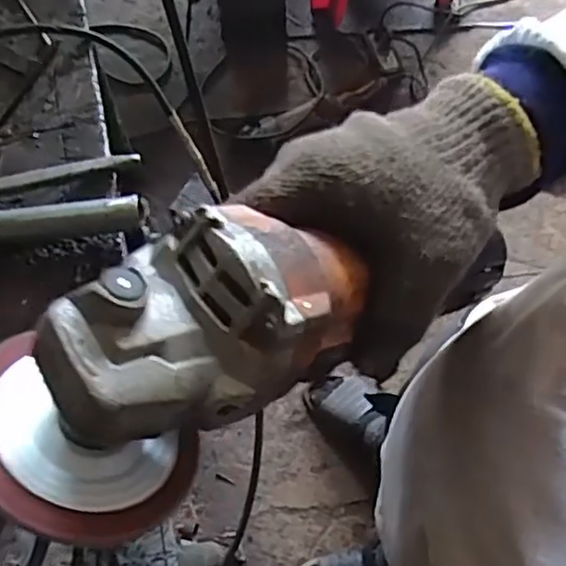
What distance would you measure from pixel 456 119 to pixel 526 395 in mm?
124

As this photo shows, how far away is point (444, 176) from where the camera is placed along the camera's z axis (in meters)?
0.28

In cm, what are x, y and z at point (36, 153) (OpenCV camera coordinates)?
(-18.2, -9.6, 47.4)

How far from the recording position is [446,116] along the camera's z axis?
292 mm

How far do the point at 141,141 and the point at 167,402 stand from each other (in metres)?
1.30

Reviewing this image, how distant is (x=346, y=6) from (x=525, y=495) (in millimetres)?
1440

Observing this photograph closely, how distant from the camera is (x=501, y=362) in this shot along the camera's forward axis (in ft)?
1.05

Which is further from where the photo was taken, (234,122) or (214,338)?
(234,122)

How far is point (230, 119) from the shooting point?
1491 millimetres

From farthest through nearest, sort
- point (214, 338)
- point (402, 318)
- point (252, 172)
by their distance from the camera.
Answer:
point (252, 172) → point (402, 318) → point (214, 338)

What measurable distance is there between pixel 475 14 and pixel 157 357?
5.379ft

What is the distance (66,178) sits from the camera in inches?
17.98

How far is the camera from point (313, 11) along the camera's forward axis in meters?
1.63

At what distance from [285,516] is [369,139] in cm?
107.4

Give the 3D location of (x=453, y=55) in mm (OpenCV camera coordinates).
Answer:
(402, -544, 1600)

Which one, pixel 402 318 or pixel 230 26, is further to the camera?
pixel 230 26

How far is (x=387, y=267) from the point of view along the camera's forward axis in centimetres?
27.3

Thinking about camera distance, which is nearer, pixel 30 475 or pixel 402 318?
pixel 30 475

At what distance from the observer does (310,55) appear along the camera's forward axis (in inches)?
62.05

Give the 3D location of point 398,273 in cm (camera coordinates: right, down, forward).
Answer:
(4.6, -0.4, 27.2)

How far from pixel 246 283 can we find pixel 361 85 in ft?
4.43

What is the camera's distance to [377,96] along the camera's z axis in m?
1.52

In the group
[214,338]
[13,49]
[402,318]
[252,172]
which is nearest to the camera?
[214,338]
